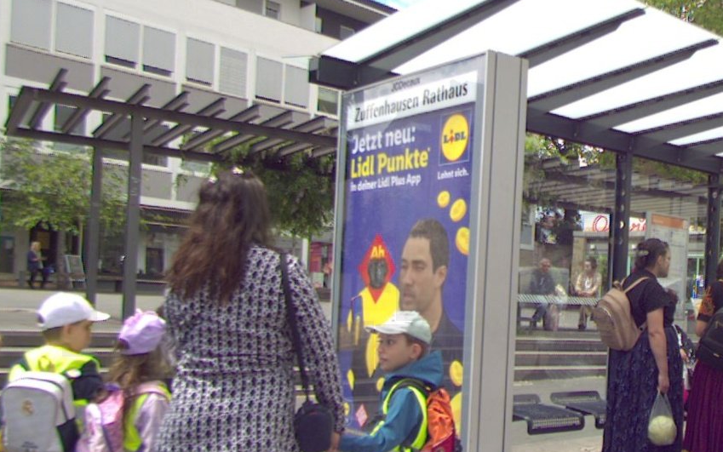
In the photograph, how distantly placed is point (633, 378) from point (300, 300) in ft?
9.35

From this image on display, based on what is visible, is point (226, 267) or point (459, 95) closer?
point (226, 267)

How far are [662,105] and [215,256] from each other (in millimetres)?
3596

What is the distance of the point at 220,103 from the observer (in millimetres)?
10673

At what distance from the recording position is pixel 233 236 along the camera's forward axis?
2731 mm

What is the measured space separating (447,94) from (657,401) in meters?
2.16

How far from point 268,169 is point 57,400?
1107mm

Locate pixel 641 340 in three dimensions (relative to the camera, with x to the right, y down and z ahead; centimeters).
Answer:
(168, 65, 487)

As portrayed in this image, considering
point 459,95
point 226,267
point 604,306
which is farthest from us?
point 604,306

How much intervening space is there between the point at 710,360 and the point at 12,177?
29.6 metres

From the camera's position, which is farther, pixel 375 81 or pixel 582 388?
pixel 582 388

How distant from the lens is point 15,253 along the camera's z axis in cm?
3323

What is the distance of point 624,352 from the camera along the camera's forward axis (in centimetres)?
495

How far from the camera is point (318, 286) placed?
279cm

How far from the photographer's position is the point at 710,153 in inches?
264

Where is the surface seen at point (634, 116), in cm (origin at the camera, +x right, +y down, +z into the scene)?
(182, -72, 550)

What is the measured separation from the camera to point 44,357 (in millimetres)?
3271

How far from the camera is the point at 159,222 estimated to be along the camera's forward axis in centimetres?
3394

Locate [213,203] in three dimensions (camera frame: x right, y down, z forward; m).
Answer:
(-0.44, -0.06, 2.75)

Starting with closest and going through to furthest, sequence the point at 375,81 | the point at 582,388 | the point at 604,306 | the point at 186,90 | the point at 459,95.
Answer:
the point at 459,95
the point at 375,81
the point at 604,306
the point at 582,388
the point at 186,90

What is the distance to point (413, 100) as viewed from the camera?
429 cm

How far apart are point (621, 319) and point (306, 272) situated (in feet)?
9.07

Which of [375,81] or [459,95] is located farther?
[375,81]
